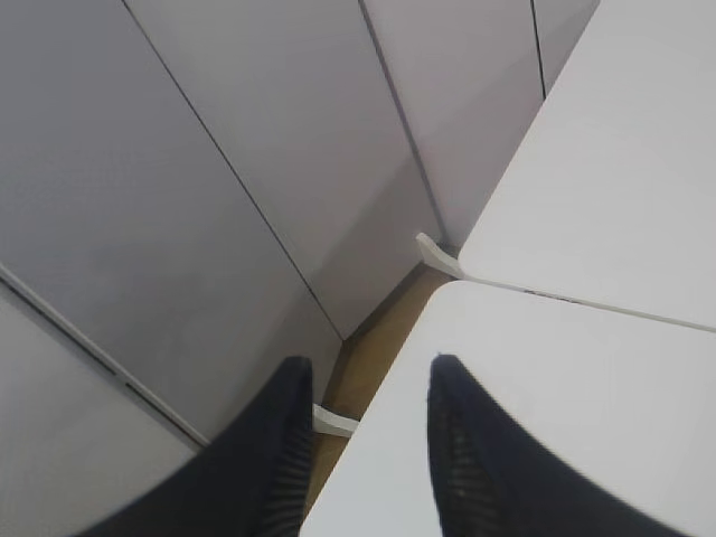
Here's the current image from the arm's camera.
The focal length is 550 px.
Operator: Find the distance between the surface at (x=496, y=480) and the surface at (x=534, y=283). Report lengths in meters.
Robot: roughly 0.414 meters
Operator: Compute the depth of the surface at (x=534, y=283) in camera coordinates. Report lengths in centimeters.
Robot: Its depth is about 46.6 centimeters.
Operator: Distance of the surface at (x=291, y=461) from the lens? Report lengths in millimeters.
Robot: About 93 millimeters from the camera.
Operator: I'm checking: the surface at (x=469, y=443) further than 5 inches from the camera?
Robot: No.
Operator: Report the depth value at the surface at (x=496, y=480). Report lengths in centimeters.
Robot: That's 7.3 centimeters.
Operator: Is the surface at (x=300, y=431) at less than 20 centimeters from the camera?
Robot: Yes.
